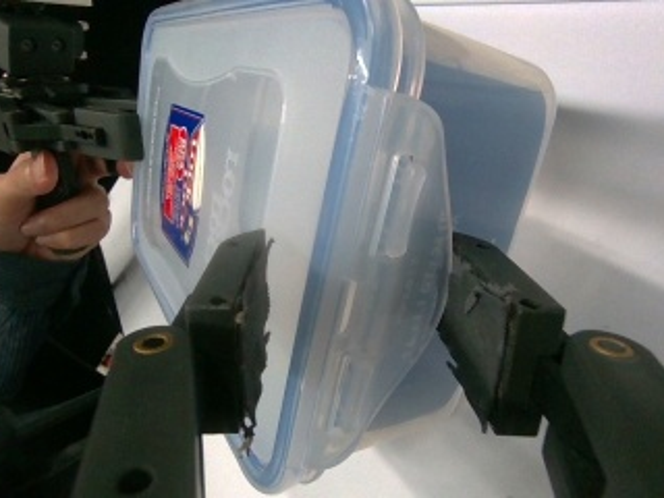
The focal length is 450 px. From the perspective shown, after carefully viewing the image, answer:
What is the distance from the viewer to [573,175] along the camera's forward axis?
0.156 m

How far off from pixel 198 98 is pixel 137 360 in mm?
138

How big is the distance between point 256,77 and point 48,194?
220 mm

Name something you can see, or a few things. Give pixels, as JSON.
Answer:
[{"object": "box", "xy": [285, 187]}]

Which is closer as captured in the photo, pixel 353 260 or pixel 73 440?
pixel 73 440

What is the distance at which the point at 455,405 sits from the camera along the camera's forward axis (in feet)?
0.495

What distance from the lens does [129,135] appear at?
216mm

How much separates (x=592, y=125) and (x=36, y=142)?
0.838 feet

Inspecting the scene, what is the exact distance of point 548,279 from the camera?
5.81 inches

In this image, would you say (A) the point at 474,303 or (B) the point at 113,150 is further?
(B) the point at 113,150

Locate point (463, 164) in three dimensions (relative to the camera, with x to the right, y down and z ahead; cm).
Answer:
(2.9, -1.9, 10.3)

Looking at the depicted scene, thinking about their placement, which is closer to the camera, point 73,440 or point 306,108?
point 73,440

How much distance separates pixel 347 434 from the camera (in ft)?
0.318

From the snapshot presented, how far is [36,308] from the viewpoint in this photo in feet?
1.100

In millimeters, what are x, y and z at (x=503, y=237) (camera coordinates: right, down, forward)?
(49, -3, 132)

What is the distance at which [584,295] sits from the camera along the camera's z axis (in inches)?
5.46

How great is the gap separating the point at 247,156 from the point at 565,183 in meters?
0.107

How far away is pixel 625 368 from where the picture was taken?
0.219 feet
